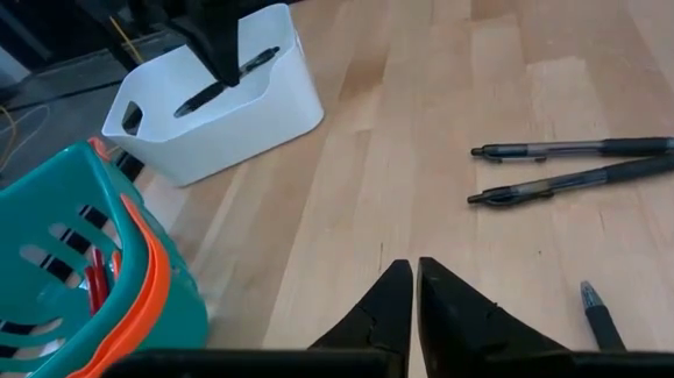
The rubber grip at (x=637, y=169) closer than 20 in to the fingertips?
yes

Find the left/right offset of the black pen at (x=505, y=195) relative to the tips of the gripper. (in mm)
Just about 77 mm right.

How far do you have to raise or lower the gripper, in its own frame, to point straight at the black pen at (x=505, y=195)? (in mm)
Move the gripper 20 mm down.

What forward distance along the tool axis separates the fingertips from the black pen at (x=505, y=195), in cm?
14.7 cm or so.

